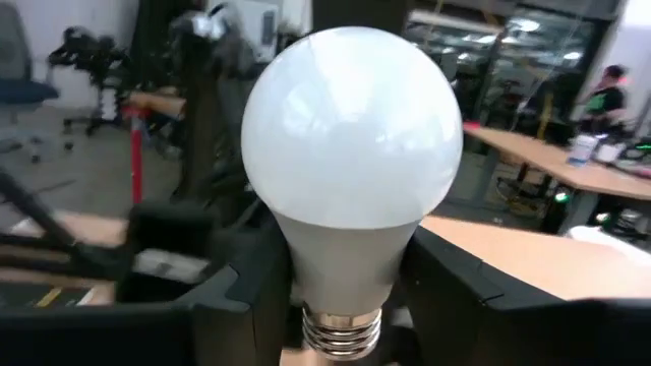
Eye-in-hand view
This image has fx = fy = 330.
**Question:** Which is closer: the point at x=565, y=93, the point at x=453, y=64?
**Answer:** the point at x=565, y=93

**Question:** From the camera's point of view, which is nearer: the point at x=54, y=236 or the point at x=426, y=190?
**Answer:** the point at x=426, y=190

**Question:** Give the depth of the point at x=517, y=323 relative to the camera. [cm] Don't use digits.
**Answer:** five centimetres

**Question:** What depth would a depth sensor at the camera report for the point at x=352, y=188? [cm] Don't use digits.
**Answer:** seven centimetres

**Question:** Please report the distance between the lens and the point at x=54, y=33. [cm] Don't use digits.
**Answer:** three hundred two centimetres

**Question:** What is the true 3D distance from the point at x=517, y=323 to the point at x=54, y=236? [cm] Don't use digits.
**Answer:** sixty-two centimetres

